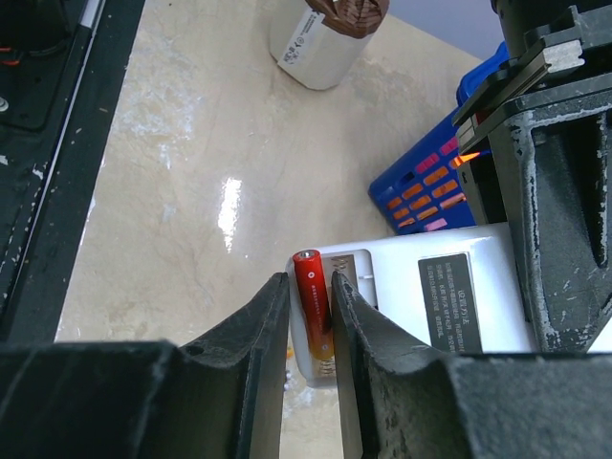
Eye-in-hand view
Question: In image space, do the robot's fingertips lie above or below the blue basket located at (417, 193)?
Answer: The robot's fingertips appear below the blue basket located at (417, 193) in the photo.

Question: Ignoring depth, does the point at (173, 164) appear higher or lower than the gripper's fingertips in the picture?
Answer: In the picture, the point at (173, 164) appears higher than the gripper's fingertips.

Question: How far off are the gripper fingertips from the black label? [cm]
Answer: It's 5.1cm.

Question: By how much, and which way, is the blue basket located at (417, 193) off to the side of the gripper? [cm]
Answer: 11.7cm right.

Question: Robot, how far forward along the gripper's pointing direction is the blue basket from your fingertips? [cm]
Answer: 22.2cm in the pointing direction.

